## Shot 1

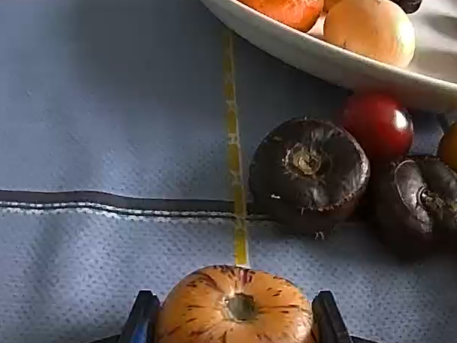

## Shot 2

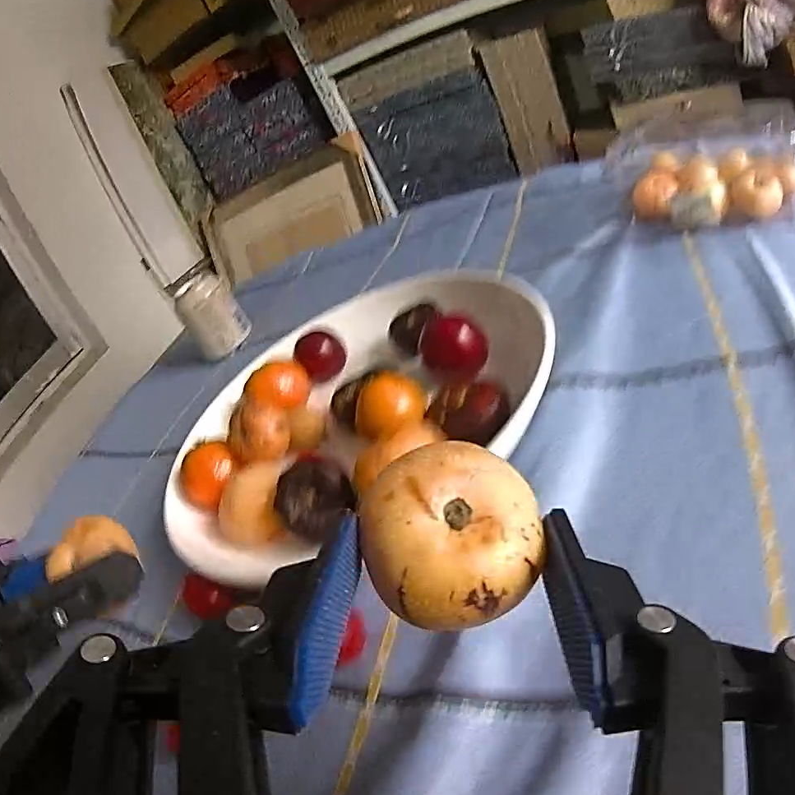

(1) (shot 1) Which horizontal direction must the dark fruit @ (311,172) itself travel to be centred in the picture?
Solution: Left
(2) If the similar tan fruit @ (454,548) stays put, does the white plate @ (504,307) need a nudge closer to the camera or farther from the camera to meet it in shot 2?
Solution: Closer
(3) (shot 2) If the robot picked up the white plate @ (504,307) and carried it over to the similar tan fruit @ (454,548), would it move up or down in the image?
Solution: Down
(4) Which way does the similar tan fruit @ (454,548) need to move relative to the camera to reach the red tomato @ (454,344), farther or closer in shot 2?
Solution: Farther
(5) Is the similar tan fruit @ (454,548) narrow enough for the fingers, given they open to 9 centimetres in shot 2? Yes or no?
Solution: Yes
